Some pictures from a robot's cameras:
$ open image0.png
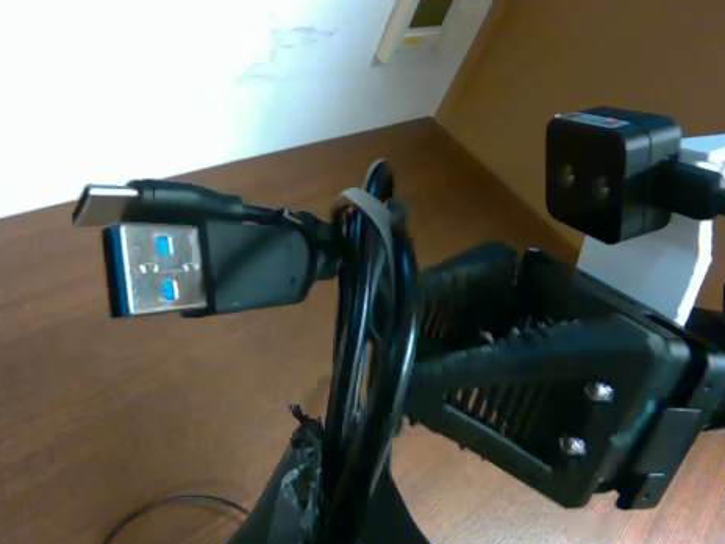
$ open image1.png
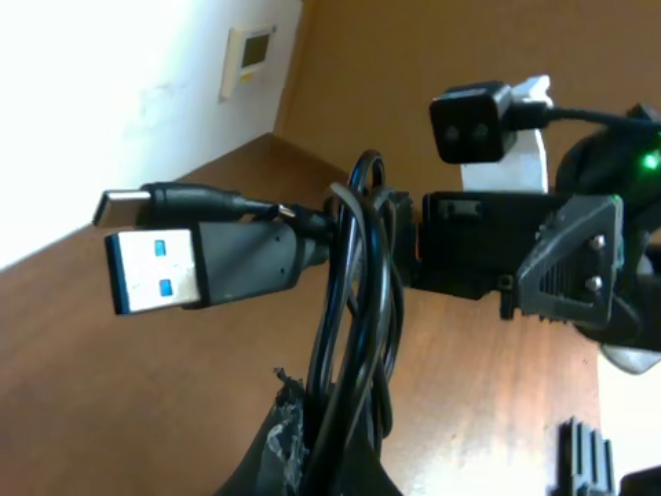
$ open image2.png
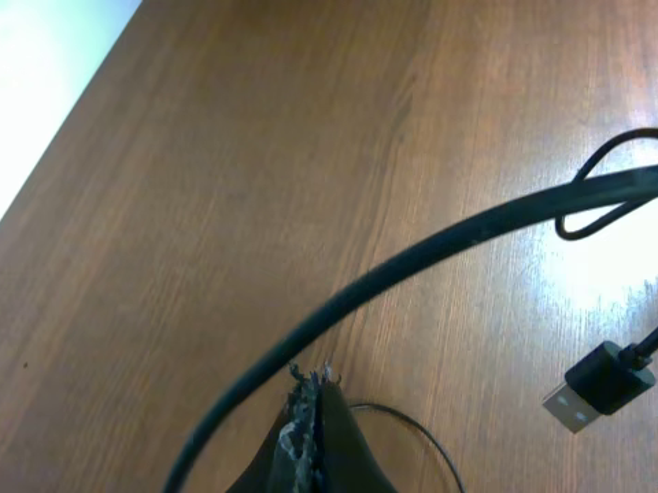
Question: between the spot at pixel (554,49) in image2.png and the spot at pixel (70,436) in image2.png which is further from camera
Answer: spot at pixel (554,49) in image2.png

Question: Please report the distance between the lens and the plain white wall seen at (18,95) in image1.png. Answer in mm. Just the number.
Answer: 466

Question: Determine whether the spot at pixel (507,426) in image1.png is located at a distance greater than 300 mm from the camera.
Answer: yes

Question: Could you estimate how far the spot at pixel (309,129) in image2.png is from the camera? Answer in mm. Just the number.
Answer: 496

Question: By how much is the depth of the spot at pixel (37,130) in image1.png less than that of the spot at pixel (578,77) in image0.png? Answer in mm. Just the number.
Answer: 270

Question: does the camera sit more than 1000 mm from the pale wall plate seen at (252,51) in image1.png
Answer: no

